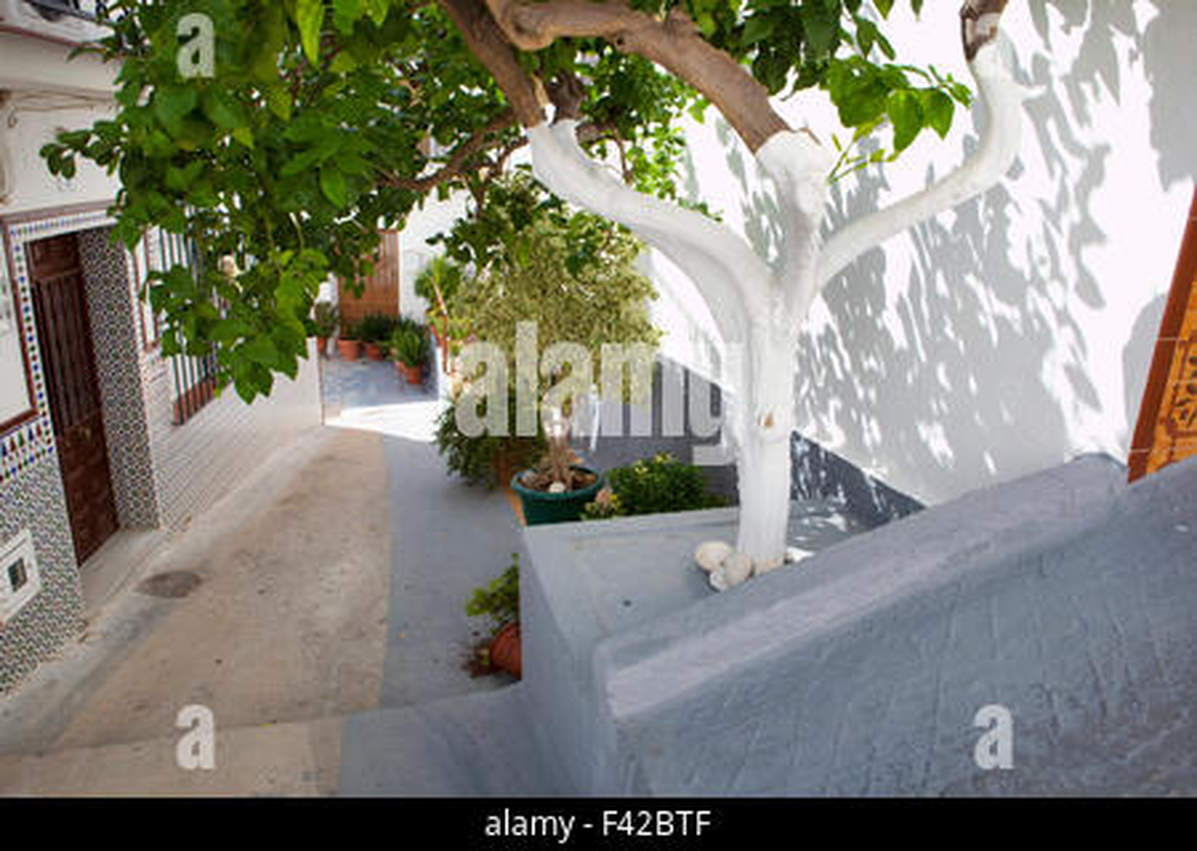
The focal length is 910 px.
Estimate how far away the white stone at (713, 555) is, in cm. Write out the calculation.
Edge pixels: (727, 542), (703, 571)
Real size ≈ 16.7 cm
Apparent size = √((727 - 703)² + (571 - 542)²) = 38 px
Depth = focal length × real size / apparent size = 910 × 16.7 / 38 = 399.9 cm
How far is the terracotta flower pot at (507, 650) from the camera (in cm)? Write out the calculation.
Edge pixels: (513, 622), (513, 678)
Real size ≈ 32.8 cm
Apparent size = 678 - 622 = 56 px
Depth = focal length × real size / apparent size = 910 × 32.8 / 56 = 533.0 cm
